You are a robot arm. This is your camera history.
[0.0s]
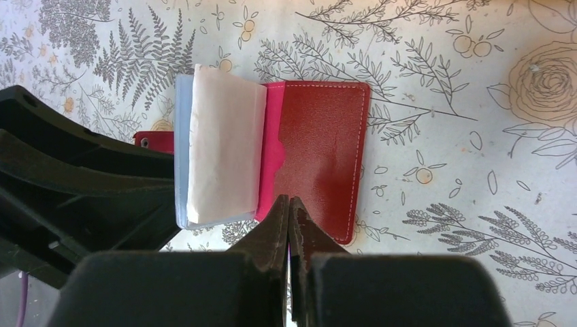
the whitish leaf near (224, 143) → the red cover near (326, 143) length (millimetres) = 67
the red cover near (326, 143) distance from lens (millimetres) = 199
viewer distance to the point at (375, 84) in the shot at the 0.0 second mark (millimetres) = 187
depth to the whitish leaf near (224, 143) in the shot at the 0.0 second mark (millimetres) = 185
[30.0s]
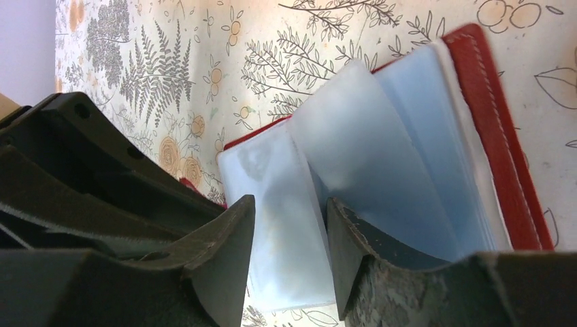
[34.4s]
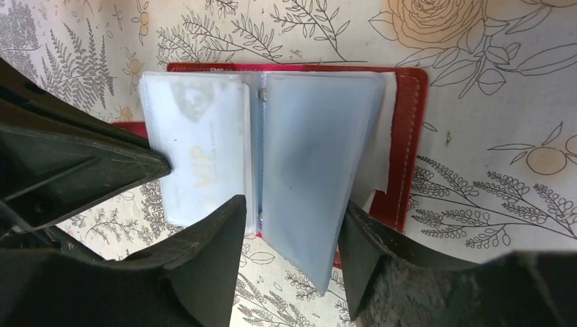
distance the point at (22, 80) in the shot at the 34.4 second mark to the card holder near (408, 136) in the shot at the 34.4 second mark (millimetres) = 202
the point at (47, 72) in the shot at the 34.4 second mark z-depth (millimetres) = 309
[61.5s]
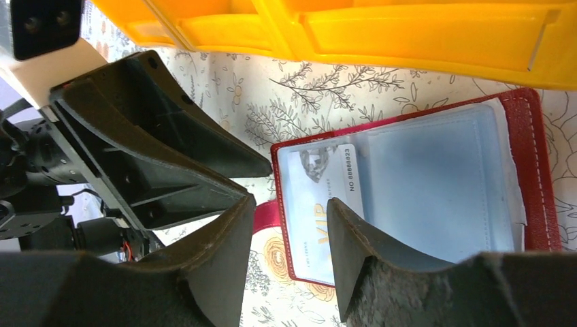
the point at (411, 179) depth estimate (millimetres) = 149
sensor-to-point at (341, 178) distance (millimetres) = 177
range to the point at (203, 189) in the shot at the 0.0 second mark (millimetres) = 178
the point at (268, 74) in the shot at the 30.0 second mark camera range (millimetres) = 181
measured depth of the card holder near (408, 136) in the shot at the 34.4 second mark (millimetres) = 133
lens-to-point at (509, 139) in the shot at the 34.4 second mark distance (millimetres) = 114
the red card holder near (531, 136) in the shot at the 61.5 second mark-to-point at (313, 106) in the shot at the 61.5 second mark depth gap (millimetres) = 81
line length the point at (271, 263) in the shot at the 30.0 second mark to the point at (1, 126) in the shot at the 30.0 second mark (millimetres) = 148
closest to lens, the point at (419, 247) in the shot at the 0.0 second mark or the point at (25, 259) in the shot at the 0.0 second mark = point at (25, 259) in the shot at the 0.0 second mark
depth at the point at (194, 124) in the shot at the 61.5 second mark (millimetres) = 206
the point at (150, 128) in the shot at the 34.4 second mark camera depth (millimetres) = 166
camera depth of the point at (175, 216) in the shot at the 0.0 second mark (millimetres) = 188
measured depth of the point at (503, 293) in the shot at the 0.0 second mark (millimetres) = 161
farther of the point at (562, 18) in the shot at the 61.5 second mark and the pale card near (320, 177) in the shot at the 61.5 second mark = pale card near (320, 177) in the shot at the 61.5 second mark
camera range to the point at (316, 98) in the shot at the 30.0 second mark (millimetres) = 150
